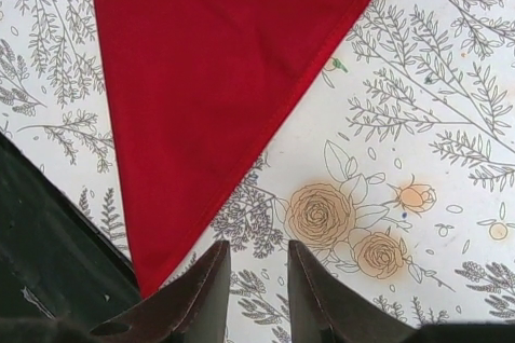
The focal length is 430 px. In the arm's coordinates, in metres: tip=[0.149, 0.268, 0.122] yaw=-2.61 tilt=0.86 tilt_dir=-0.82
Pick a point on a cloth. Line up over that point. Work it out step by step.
Cloth: pixel (221, 25)
Where the gripper would land: (304, 222)
Error right in the image ≈ -0.051 m
Error up in the image ≈ 0.119 m
Image right, in the arm's axes = (cos(yaw), sin(yaw)) = (cos(-2.61), sin(-2.61)) = (-0.862, -0.507)
Image up, in the arm's axes = (-sin(yaw), cos(yaw)) = (0.507, -0.862)
Move = error right * image right + error up * image up = -0.051 * (-0.862, -0.507) + 0.119 * (0.507, -0.862) = (0.104, -0.077) m
New position = tip + move = (0.149, 0.268) + (0.104, -0.077) = (0.253, 0.191) m
Length of the move = sqrt(0.104^2 + (-0.077)^2) = 0.129 m
Lined up before the move (within 0.02 m)? 0.129 >= 0.02, so no
